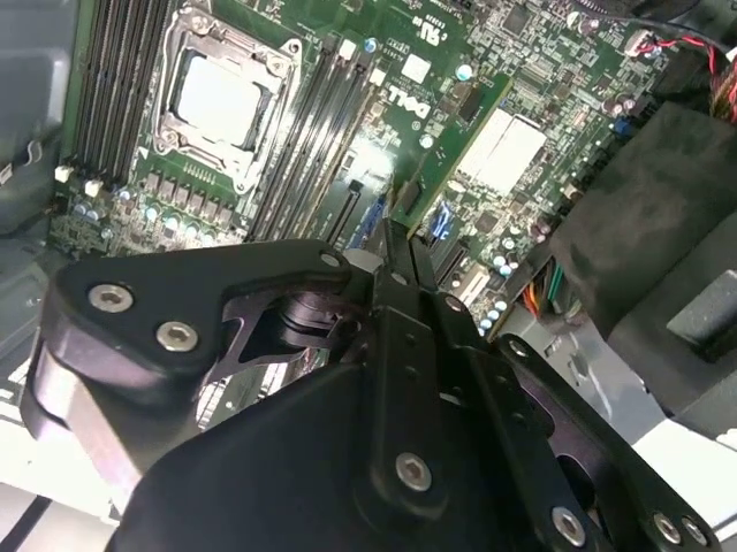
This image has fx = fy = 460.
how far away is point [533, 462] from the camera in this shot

Maybe 7.4cm.

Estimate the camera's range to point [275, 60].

25.7cm or so.

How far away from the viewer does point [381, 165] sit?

Roughly 28.8cm from the viewpoint.

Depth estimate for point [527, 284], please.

Around 29.4cm.

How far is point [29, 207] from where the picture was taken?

It's roughly 29.6cm from the lens.

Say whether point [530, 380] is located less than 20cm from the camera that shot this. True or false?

true

